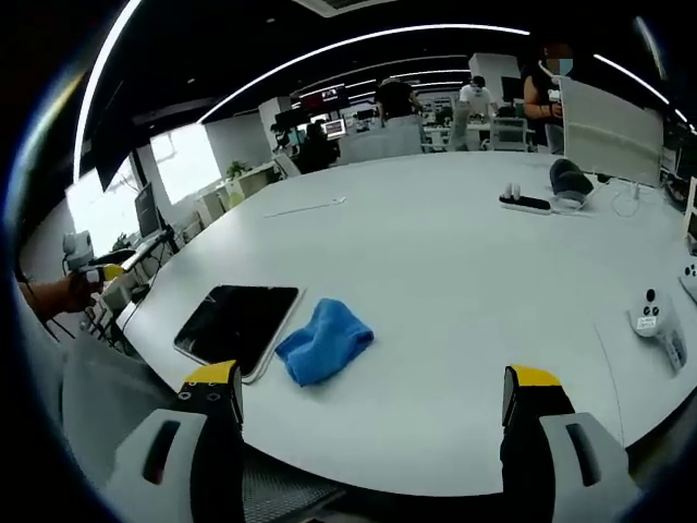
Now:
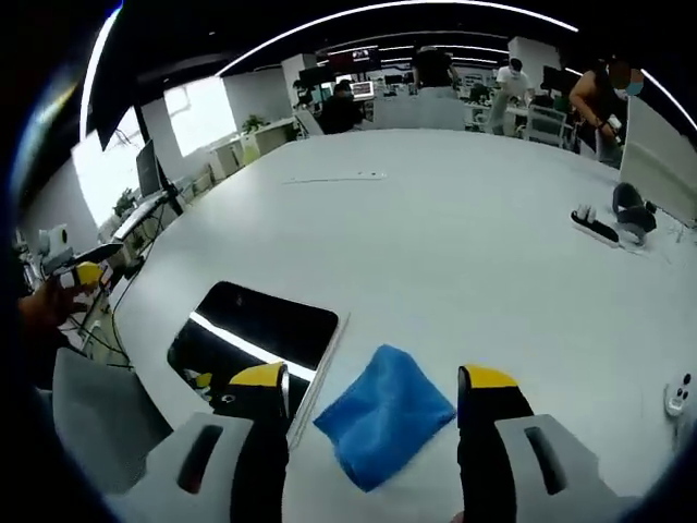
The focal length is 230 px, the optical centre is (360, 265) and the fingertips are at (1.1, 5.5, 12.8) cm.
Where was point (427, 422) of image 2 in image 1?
[350, 339]
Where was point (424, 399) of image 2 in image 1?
[350, 327]
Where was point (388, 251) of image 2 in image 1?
[339, 248]
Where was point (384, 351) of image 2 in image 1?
[324, 302]
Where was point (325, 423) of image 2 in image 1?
[282, 349]
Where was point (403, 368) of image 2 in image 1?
[335, 308]
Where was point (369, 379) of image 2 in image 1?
[314, 320]
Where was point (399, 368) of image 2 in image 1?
[332, 308]
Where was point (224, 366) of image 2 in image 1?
[217, 340]
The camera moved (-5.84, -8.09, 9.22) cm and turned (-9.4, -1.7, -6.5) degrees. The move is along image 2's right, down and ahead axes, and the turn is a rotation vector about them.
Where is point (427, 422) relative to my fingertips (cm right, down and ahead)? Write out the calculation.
Same point in image 1: (350, 339)
Lens distortion: too large to triangulate
Depth ≈ 13.8 cm
Right of the camera ≈ 5.0 cm
Down from the camera ≈ 11.7 cm
From the fingertips = (right, down, depth) - fingertips = (5.0, 11.7, 13.8) - (1.1, 5.5, 12.8) = (3.9, 6.2, 1.0) cm
Between the fingers? no
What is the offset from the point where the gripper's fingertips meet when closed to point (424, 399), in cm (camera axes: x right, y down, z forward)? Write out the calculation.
Same point in image 1: (350, 327)
Lens distortion: too large to triangulate
Depth ≈ 15.3 cm
Right of the camera ≈ 5.0 cm
Down from the camera ≈ 10.4 cm
From the fingertips = (right, down, depth) - fingertips = (5.0, 10.4, 15.3) - (1.1, 5.5, 12.8) = (3.9, 4.9, 2.5) cm
Between the fingers? no
